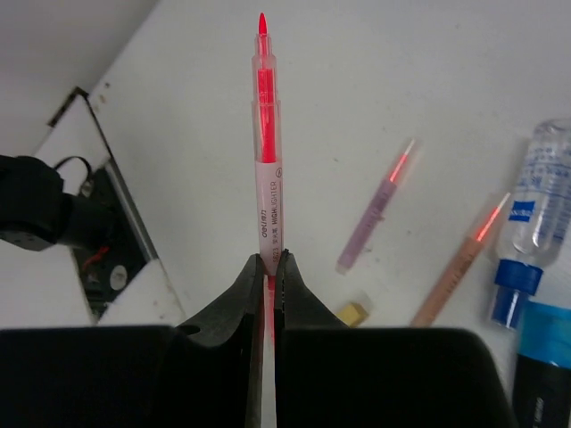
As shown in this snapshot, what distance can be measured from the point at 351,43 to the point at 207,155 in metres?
0.193

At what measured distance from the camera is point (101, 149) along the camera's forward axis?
0.527 m

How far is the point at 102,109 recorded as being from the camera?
1.857 ft

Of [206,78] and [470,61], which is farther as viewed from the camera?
[206,78]

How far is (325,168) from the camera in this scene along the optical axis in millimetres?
318

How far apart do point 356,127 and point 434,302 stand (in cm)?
16.2

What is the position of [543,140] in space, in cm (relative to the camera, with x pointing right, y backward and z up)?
(15.8, -21.4, 4.7)

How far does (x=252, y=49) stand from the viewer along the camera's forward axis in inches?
16.29

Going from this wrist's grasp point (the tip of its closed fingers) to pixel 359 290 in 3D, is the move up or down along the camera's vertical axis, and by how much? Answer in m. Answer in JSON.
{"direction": "down", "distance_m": 0.038}

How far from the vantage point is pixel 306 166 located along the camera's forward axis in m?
0.330

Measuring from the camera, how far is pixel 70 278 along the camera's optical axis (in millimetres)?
481

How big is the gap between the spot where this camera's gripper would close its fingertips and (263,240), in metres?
0.016

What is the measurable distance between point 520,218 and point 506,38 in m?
0.152

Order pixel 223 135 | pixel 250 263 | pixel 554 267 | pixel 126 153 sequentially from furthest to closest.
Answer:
1. pixel 126 153
2. pixel 223 135
3. pixel 554 267
4. pixel 250 263

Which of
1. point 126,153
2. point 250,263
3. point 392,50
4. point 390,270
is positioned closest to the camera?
point 250,263

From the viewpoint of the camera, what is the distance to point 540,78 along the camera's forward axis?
24.7cm

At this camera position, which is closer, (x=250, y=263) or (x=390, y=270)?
(x=250, y=263)

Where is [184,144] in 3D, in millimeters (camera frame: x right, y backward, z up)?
(-126, -432, 89)

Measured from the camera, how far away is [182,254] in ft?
1.257

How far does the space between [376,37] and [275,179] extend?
26.8 cm

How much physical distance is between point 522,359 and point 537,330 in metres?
0.019

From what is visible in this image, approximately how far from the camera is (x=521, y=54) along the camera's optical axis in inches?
10.13

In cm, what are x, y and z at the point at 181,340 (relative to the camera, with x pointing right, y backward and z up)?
(-1.1, -3.7, -1.3)

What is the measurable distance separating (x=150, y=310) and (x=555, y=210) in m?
0.369

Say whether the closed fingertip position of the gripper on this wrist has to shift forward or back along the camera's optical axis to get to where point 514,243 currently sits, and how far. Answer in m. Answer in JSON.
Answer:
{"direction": "forward", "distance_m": 0.057}

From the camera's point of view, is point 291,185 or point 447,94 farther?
point 291,185

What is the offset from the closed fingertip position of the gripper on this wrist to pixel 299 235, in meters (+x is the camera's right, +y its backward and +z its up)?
(0.016, -0.164, 0.002)
